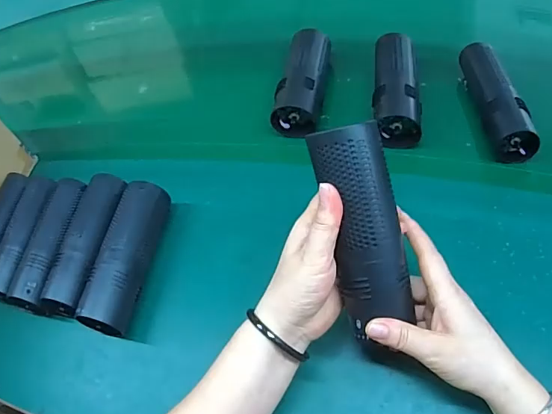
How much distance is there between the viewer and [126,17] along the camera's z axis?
5.361ft

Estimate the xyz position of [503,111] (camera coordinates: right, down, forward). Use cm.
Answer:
(25.3, -11.5, 46.2)

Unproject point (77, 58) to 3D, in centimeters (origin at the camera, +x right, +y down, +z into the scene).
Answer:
(-81.0, -65.4, 174.5)

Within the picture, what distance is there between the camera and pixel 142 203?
1.582 ft

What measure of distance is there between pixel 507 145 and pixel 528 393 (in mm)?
284

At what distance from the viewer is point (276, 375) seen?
0.334m

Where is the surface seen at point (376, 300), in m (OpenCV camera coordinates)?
(0.074, 0.067, 0.328)

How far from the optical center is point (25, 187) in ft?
1.768

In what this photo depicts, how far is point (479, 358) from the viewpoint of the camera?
0.966ft

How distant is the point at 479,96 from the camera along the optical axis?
50.2 cm

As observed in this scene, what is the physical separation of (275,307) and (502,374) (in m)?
0.177

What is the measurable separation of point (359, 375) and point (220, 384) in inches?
5.04

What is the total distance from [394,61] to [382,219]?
0.941 feet

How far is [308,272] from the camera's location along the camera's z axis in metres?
0.323

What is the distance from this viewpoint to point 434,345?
0.997 feet

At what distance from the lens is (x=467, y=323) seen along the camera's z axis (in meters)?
0.307
